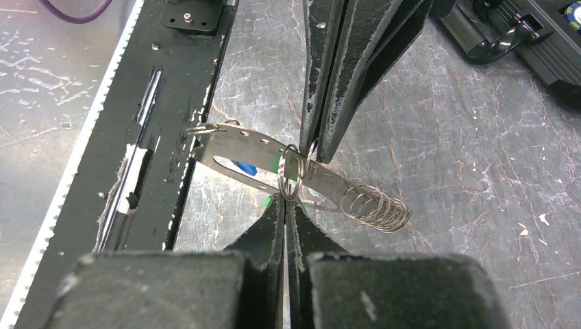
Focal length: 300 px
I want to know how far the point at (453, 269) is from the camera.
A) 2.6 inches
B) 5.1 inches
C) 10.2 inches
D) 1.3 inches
D)
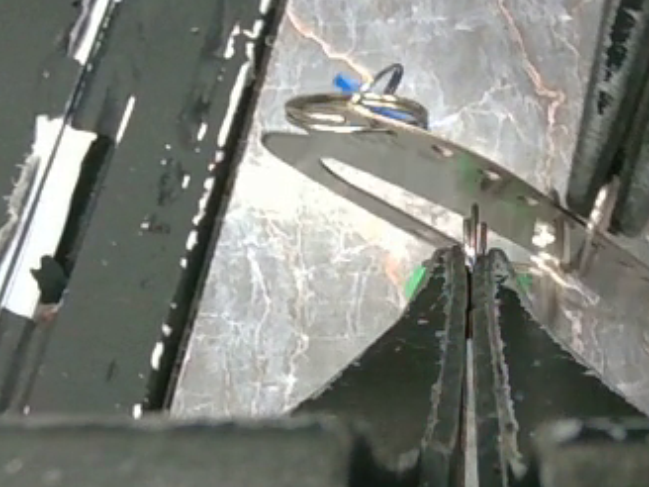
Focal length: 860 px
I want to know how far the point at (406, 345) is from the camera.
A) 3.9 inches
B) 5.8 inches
A)
